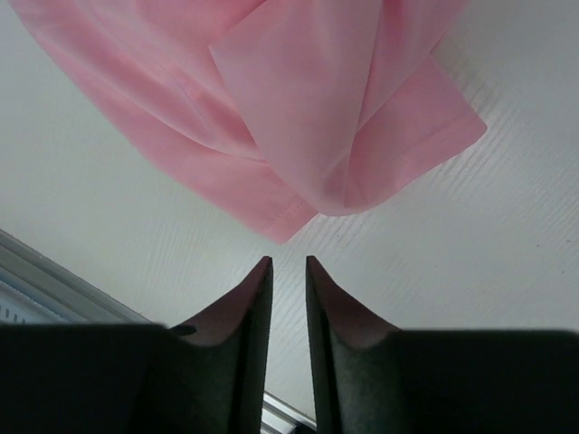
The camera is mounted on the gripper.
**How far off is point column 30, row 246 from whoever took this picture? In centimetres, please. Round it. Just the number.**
35

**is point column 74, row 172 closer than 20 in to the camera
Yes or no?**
yes

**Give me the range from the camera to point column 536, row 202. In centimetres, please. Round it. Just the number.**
21

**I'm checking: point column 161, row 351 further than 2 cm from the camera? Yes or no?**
yes

